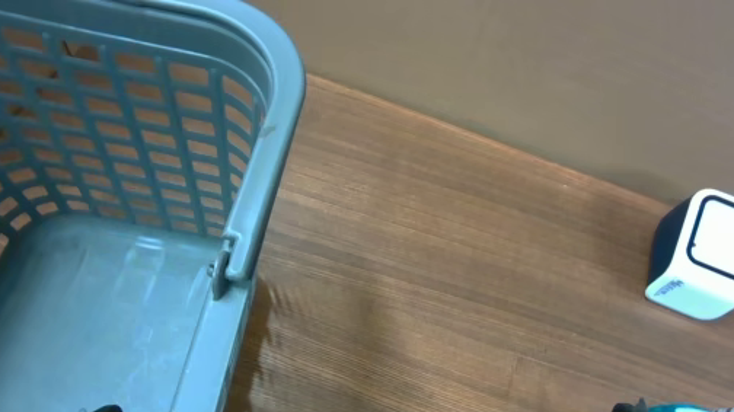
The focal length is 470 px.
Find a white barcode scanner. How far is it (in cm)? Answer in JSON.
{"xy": [709, 238], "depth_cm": 51.1}
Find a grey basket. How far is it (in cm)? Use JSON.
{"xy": [101, 111], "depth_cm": 34.9}
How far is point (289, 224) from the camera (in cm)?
53.2
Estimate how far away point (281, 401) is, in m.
0.449
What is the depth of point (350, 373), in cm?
46.9
